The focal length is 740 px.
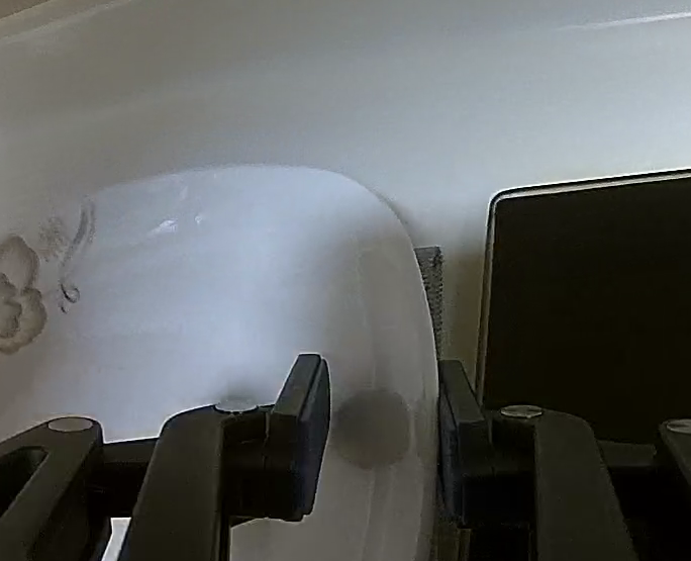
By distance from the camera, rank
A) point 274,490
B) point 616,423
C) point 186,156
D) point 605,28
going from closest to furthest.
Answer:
1. point 274,490
2. point 616,423
3. point 605,28
4. point 186,156

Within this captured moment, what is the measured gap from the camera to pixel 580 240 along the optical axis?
19.3cm

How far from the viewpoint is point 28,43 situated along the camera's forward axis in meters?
0.304

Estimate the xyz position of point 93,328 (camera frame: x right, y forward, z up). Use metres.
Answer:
(-0.069, 0.201, -0.014)

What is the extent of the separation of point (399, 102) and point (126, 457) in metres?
0.182

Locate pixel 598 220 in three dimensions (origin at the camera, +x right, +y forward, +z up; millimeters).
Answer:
(67, 194, 15)

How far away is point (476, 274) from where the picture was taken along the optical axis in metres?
0.200

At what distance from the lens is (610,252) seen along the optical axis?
0.187 meters

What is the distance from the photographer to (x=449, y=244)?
0.209 meters

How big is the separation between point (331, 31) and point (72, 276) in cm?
12.6

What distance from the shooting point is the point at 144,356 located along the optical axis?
7.55 inches

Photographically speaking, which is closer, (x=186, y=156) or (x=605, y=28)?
(x=605, y=28)

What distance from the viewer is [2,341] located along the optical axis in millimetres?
207

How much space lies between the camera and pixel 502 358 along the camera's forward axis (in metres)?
0.182

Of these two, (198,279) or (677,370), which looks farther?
(198,279)

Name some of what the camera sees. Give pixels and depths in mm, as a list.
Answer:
- white counter (591, 47): 230 mm

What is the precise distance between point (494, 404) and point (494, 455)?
80 millimetres

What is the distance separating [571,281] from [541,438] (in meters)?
0.103
